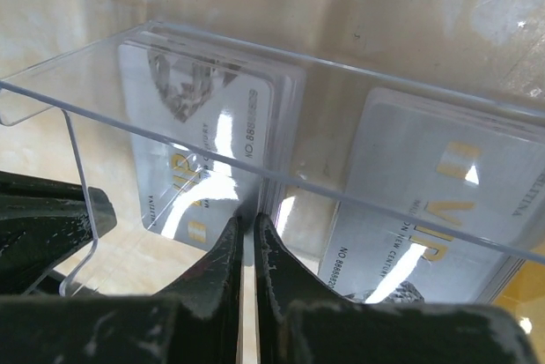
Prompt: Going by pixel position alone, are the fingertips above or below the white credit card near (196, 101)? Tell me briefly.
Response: The fingertips appear below the white credit card near (196, 101) in the picture.

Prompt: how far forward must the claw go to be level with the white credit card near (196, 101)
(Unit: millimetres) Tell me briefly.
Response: Approx. 14 millimeters.

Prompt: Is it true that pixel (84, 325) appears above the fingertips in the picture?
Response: No.

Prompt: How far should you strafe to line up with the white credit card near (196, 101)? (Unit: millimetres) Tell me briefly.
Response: 16 millimeters to the left or so.

